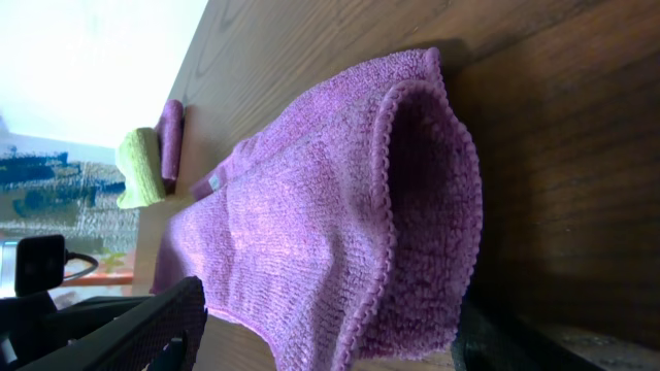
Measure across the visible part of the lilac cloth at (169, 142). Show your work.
Actual size: about 14.2 cm
Opposite edges: (169, 100), (169, 193)
Apparent size = 193 - 100 = 93 px
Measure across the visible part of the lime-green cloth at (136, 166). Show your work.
Actual size: about 11.4 cm
Opposite edges: (132, 131), (142, 207)
Apparent size = sqrt((142 - 132)^2 + (207 - 131)^2) = 77 px
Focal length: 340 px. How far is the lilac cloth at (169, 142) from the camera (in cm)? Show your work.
Depth = focal length * actual size / apparent size = 340 * 14.2 / 93 = 51.9 cm
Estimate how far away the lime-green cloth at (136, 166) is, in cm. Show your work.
Depth = focal length * actual size / apparent size = 340 * 11.4 / 77 = 50.3 cm
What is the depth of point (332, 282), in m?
0.096
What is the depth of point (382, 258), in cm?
7.9
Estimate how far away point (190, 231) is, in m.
0.238
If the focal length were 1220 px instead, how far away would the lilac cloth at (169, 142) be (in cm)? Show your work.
Depth = focal length * actual size / apparent size = 1220 * 14.2 / 93 = 186.3 cm
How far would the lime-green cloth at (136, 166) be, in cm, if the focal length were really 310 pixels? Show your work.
Depth = focal length * actual size / apparent size = 310 * 11.4 / 77 = 45.9 cm
